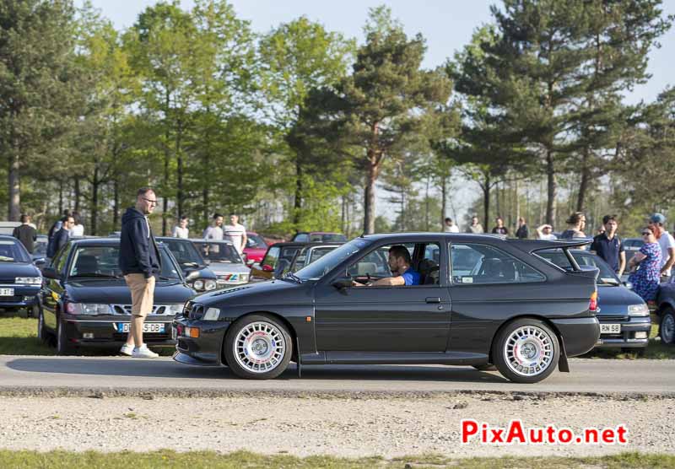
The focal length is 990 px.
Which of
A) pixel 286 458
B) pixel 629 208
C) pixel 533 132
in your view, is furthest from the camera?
pixel 629 208

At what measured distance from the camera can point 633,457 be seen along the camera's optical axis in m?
6.97

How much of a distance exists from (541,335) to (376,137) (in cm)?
4214

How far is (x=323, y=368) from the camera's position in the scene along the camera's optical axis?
37.7ft

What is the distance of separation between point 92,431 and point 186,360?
2.61m

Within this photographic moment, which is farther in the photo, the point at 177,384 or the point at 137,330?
the point at 137,330

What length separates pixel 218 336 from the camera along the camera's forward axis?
9.98m

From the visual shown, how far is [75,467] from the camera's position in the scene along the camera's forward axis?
6324 mm

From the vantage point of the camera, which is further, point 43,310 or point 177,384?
point 43,310

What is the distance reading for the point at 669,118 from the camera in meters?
50.1

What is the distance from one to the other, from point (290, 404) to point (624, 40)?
45302mm

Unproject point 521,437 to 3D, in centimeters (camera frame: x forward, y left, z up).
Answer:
(776, -143, -158)

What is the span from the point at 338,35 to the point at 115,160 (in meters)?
15.6

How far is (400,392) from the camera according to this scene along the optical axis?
380 inches

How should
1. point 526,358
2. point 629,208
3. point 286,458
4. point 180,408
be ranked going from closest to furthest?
point 286,458
point 180,408
point 526,358
point 629,208

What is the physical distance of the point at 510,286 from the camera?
1035cm

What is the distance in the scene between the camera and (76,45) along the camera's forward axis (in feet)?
182

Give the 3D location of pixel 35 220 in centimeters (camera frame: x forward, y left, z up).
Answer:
(7394, 2251, 104)

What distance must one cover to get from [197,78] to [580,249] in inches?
1586

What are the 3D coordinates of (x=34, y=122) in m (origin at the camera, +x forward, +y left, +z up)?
(48.22, 14.72, 5.43)

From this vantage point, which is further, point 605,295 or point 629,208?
point 629,208

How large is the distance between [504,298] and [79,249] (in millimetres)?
6484

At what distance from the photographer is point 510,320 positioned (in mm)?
10273
